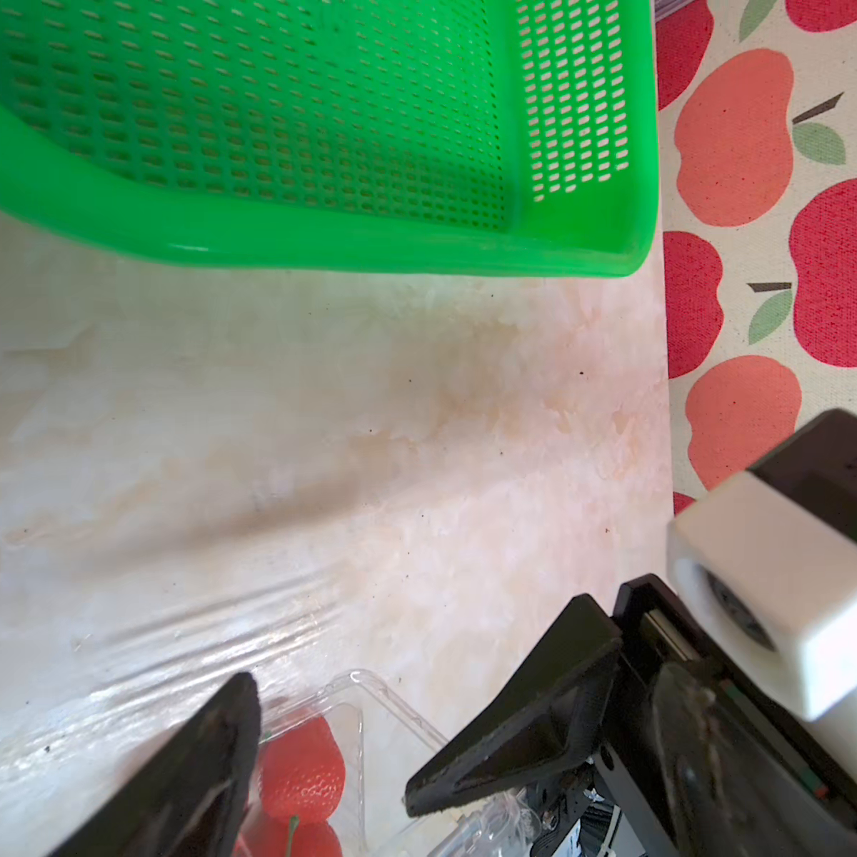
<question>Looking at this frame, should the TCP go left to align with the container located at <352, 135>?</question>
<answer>Yep</answer>
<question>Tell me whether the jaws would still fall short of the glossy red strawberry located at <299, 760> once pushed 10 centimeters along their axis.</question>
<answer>Nope</answer>
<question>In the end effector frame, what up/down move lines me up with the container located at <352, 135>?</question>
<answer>Up by 10.0 centimeters</answer>
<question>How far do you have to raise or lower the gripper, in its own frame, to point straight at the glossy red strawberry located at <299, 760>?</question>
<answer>Down by 13.5 centimeters</answer>
